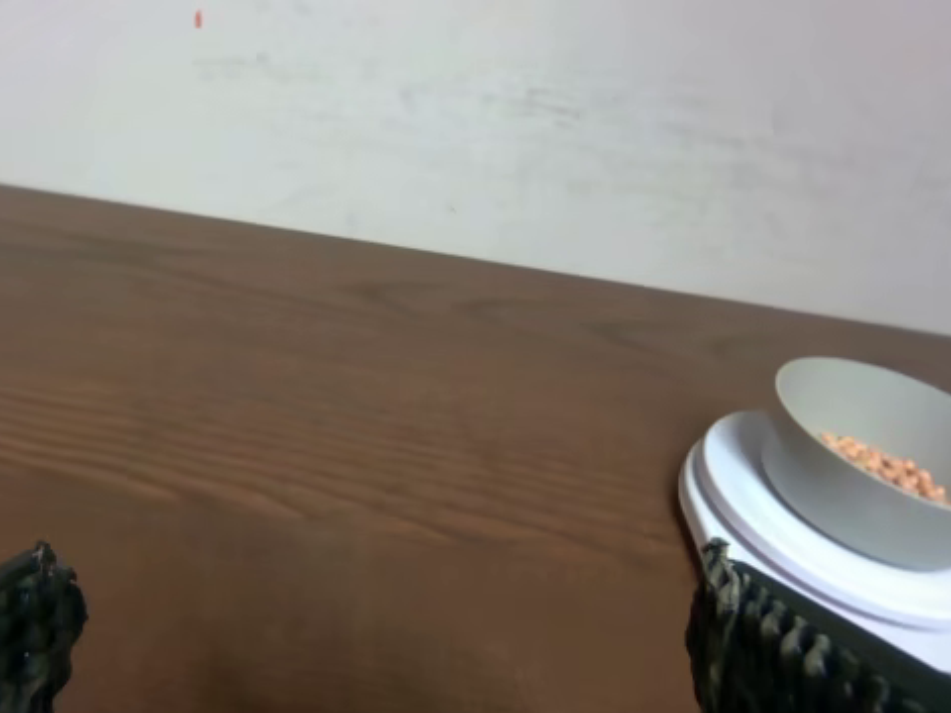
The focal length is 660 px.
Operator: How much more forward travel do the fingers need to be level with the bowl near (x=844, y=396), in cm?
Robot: 23.9 centimetres
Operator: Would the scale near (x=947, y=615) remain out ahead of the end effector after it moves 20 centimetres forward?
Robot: no
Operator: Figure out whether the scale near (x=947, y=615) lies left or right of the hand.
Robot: right
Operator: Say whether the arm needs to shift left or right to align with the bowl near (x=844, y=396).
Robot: right
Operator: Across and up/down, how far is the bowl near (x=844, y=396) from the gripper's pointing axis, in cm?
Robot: 24.6 centimetres right; 9.9 centimetres down
